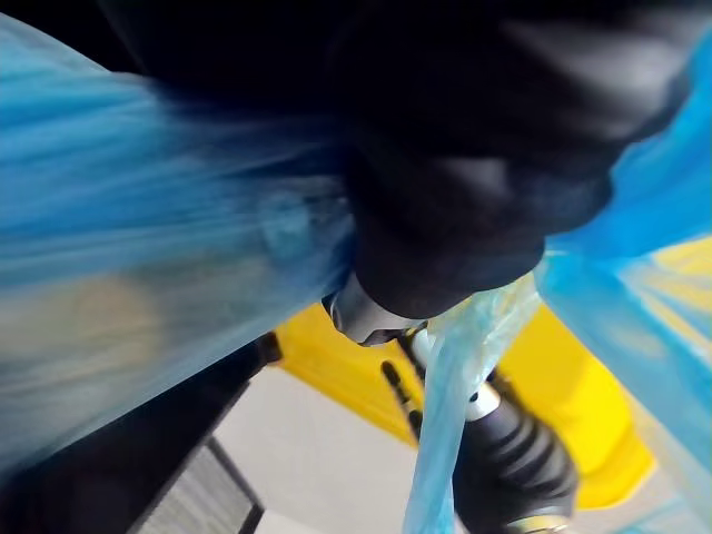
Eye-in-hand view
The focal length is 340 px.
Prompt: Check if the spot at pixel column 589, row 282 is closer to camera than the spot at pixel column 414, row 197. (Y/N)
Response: N

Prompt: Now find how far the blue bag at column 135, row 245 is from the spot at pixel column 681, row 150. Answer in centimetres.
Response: It's about 19.2 cm.

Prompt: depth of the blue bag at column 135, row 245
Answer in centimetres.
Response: Approximately 11.1 cm.

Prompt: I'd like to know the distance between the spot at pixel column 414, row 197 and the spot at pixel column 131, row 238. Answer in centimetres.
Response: 9.6 cm or so.

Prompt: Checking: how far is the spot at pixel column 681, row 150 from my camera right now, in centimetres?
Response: 11.8 cm from the camera.

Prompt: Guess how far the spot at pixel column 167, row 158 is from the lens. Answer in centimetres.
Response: 10.6 cm.

